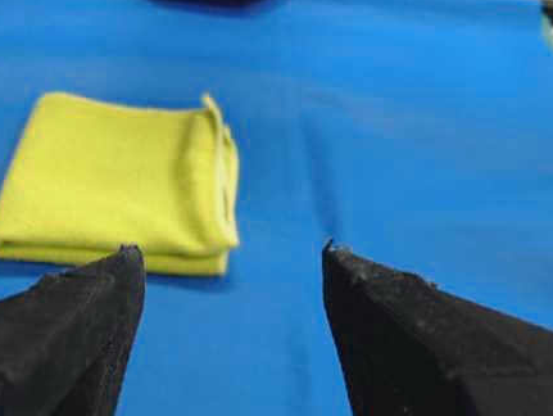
Input: What is the true 3D distance from point (223, 284) to the towel at (121, 181), in meters? Number only. If something is missing from the image, reply "can't see it".
Output: 0.099
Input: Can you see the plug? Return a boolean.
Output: False
